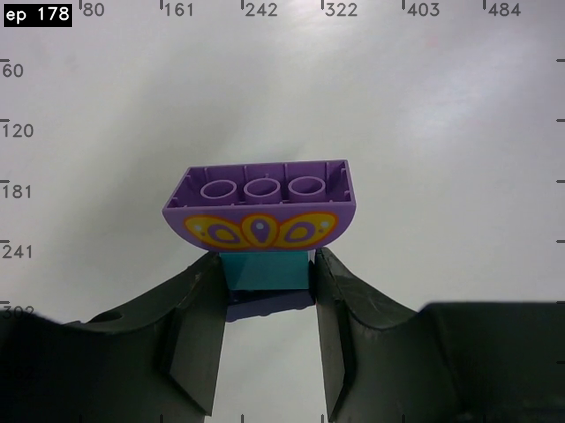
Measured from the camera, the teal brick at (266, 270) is 0.126m away.
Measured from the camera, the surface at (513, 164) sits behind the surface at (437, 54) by 0.030m.
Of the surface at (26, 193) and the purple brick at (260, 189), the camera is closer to the purple brick at (260, 189).
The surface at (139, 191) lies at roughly 0.207m from the camera.
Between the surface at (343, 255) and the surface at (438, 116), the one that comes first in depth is the surface at (438, 116).
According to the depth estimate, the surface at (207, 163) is 0.204m from the camera.
